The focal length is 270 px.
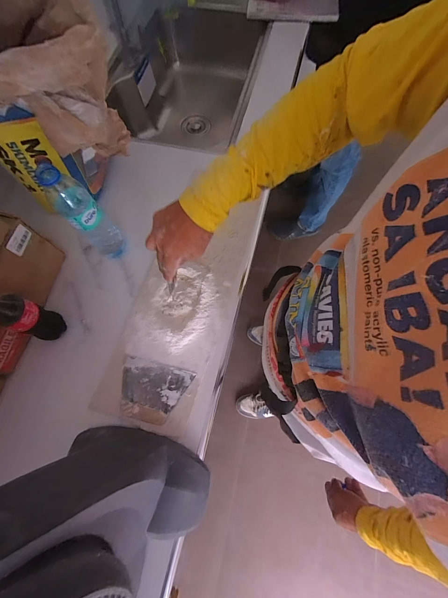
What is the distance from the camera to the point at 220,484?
4.212 feet

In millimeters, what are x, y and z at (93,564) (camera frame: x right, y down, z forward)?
(-107, 217, 222)

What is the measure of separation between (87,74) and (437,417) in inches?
23.55

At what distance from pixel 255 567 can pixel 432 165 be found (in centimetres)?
163.8

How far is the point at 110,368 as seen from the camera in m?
0.523

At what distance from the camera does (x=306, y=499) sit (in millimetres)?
1288

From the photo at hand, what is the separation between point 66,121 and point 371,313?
1.682 feet

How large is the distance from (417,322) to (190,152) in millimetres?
691

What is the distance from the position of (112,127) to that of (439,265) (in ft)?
1.783

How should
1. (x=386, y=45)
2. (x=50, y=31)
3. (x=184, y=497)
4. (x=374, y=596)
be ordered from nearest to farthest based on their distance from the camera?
1. (x=386, y=45)
2. (x=184, y=497)
3. (x=50, y=31)
4. (x=374, y=596)

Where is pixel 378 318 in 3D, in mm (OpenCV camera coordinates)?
(118, 15, 206)

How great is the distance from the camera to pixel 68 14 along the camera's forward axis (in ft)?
1.459

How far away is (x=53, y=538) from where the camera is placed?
198 mm

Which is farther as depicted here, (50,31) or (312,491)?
(312,491)

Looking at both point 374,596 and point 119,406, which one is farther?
point 374,596

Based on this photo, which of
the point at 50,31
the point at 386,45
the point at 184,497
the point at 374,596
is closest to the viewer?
the point at 386,45

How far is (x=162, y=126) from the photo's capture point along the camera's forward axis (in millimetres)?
1029

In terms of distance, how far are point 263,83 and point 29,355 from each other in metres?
1.134

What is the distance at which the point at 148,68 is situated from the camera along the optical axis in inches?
35.57

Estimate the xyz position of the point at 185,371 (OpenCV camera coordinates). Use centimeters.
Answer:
(-7.4, 13.9, 51.6)

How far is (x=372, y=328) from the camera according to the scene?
212 mm

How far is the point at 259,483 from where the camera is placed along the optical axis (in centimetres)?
130.9

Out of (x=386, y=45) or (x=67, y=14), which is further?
(x=67, y=14)
